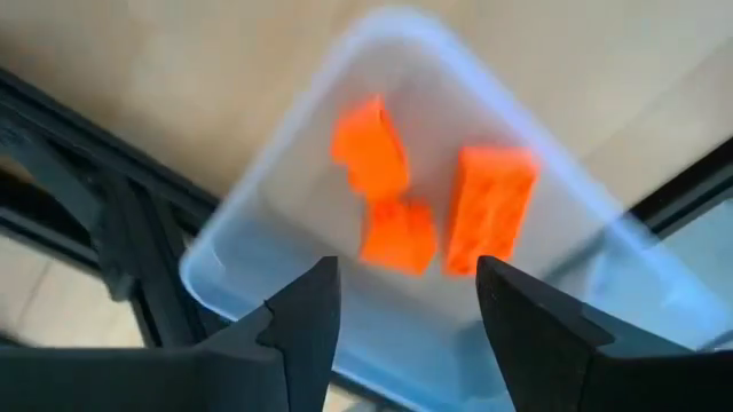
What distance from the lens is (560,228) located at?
8.08 inches

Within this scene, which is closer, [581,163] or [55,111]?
[55,111]

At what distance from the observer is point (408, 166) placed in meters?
0.184

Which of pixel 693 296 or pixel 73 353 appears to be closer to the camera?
pixel 73 353

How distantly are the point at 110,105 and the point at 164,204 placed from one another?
0.051m

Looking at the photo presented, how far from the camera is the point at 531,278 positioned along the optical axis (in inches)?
3.45

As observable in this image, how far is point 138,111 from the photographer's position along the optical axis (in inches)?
6.60

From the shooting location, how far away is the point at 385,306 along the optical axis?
0.237m

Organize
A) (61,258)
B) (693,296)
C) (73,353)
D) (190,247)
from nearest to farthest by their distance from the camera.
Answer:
1. (73,353)
2. (190,247)
3. (61,258)
4. (693,296)

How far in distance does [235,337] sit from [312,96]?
0.126m

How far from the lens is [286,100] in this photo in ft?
0.542

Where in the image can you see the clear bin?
(286, 172)

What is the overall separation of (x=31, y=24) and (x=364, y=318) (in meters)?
0.215

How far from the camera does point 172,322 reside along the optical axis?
132 millimetres

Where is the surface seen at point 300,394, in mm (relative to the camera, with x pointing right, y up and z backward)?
(-12, -33, -66)

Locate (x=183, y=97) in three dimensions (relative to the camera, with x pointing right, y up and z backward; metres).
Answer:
(-0.083, 0.050, -0.164)

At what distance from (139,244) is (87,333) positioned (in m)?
0.174

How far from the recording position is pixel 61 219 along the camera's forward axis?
0.187 meters
